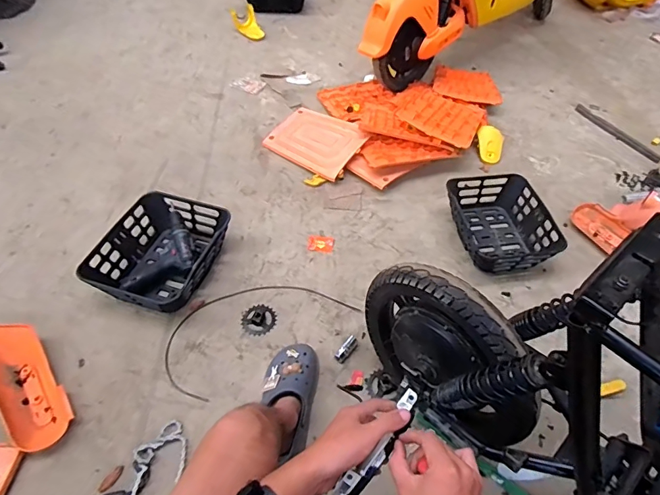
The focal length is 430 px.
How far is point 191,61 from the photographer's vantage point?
1924mm

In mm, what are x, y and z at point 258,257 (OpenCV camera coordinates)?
(-200, 28, 1246)

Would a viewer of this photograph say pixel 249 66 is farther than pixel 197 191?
Yes

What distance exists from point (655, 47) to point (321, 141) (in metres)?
2.02

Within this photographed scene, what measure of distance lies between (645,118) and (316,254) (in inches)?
60.38

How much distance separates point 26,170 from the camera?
146.2 centimetres

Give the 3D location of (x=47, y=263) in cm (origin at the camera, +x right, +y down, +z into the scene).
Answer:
(-77.3, 4.5, 124.1)

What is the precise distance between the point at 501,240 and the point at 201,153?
1.04 meters

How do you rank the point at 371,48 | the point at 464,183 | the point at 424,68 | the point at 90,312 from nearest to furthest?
the point at 90,312, the point at 464,183, the point at 371,48, the point at 424,68

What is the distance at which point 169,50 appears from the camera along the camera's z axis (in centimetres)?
195.7

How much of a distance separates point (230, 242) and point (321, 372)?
0.48 m

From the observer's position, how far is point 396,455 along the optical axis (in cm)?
47.8

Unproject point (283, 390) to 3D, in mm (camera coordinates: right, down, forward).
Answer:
(-95, 300, 910)

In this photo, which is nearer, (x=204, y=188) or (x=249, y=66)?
(x=204, y=188)

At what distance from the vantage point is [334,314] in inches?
44.16

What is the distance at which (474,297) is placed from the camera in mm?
679

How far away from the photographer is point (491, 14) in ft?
6.08

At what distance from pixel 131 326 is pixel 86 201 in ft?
1.65

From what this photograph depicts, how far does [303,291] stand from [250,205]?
1.202 ft

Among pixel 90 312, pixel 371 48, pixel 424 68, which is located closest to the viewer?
pixel 90 312

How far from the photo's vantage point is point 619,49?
7.177ft

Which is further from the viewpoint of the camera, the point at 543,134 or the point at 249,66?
the point at 249,66

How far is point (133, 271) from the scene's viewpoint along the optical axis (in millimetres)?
1192
